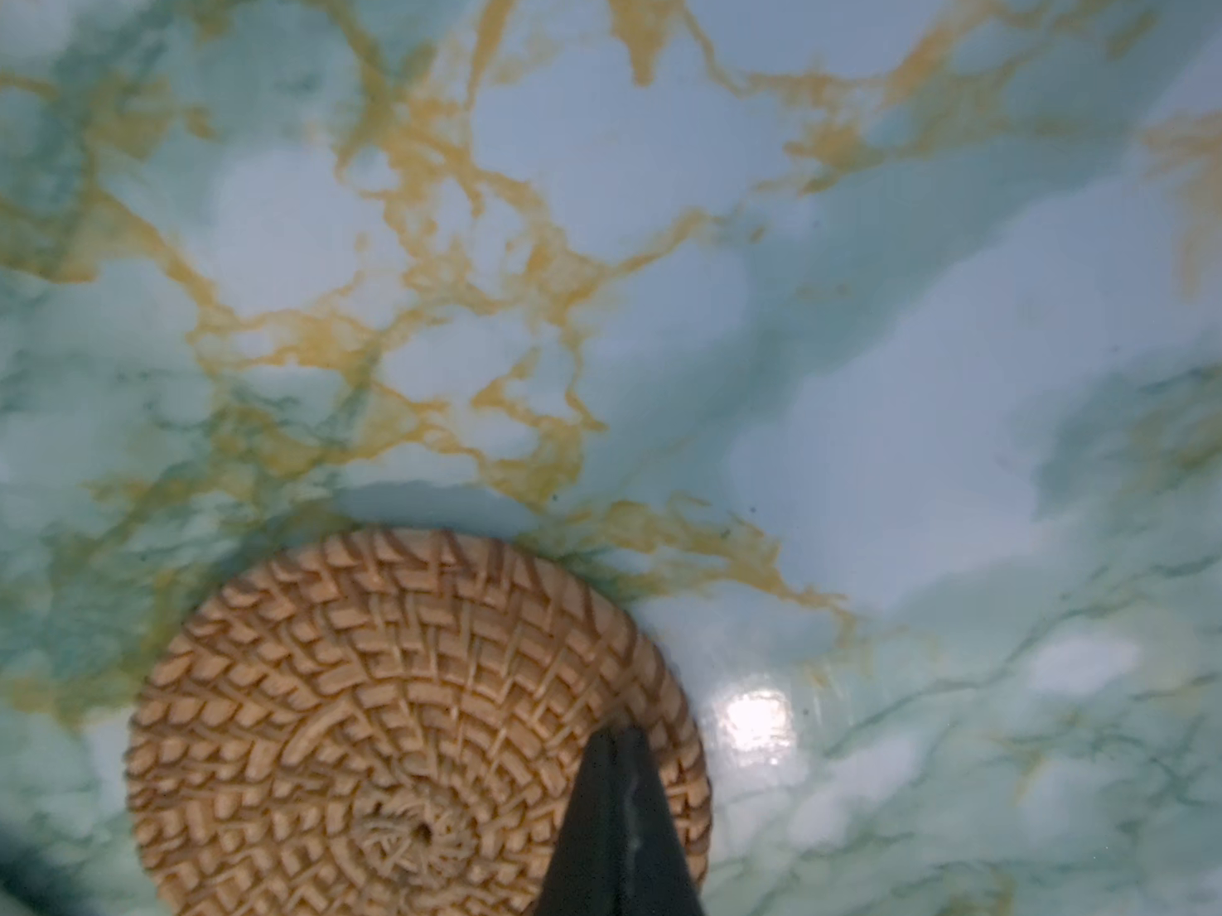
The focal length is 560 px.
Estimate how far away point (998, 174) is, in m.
0.08
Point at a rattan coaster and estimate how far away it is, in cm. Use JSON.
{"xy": [379, 696], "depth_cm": 9.3}
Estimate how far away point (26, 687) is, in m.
0.10
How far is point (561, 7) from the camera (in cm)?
7.7
